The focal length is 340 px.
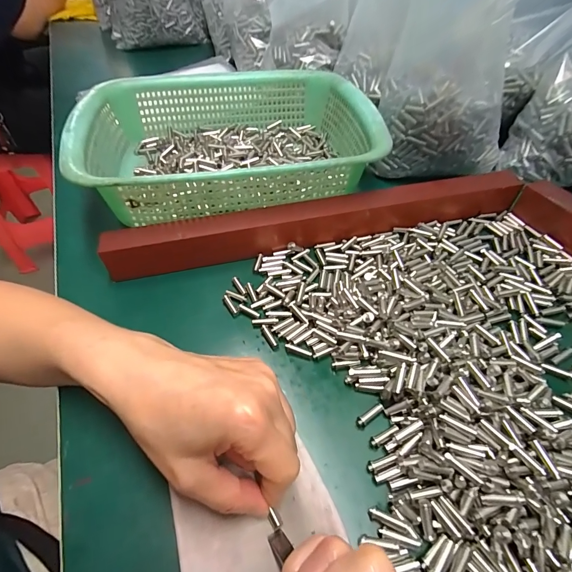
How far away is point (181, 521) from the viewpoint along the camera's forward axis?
19.1cm

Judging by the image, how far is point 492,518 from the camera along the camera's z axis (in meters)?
0.18

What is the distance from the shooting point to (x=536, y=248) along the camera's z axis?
32.1 cm

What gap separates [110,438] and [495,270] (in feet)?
1.09

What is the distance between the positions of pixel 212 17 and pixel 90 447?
0.72 meters

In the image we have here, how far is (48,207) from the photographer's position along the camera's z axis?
1.58 metres

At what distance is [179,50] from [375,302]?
73.3 centimetres

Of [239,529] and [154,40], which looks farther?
[154,40]

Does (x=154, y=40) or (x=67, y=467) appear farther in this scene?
(x=154, y=40)

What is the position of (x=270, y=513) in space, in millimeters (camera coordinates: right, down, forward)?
(-9, 126, 190)

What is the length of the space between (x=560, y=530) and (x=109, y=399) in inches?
9.64

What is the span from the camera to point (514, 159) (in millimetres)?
381

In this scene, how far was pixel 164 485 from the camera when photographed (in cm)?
20.5

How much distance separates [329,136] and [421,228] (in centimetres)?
18.7

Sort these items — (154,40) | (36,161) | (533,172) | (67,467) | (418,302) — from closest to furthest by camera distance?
(67,467) < (418,302) < (533,172) < (154,40) < (36,161)

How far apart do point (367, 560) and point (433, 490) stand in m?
0.09

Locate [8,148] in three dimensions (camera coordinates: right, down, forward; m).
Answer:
(-0.789, -0.389, 0.976)

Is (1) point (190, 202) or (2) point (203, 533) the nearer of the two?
(2) point (203, 533)

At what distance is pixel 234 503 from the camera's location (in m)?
0.18

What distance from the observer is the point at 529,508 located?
7.42 inches

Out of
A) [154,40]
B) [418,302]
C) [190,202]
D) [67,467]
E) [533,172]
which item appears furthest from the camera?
[154,40]

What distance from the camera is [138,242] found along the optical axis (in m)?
0.29

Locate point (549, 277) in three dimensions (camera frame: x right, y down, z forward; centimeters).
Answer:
(23.0, -0.8, 30.0)
